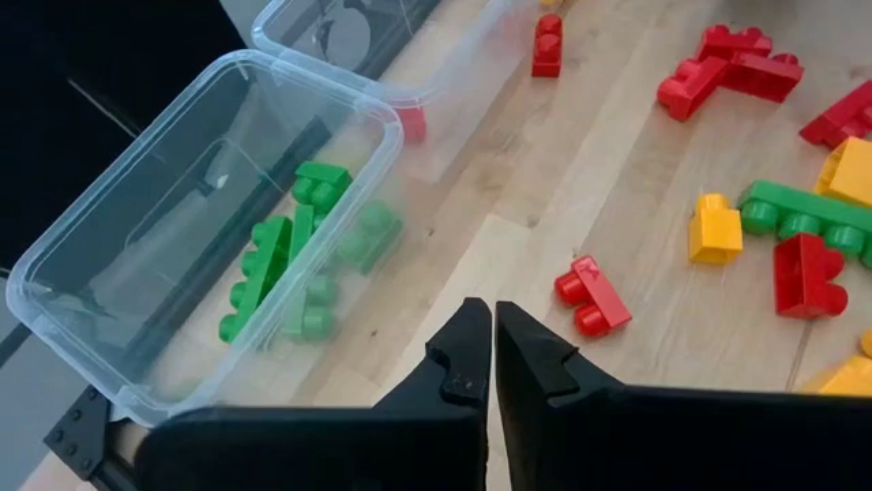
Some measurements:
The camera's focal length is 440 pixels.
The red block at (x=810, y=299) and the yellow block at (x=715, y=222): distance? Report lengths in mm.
86 millimetres

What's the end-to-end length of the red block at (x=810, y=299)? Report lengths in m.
0.067 metres

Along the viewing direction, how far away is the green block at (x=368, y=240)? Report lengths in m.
0.377 metres

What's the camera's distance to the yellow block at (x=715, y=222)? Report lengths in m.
0.369 metres

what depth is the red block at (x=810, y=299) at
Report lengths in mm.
334 millimetres

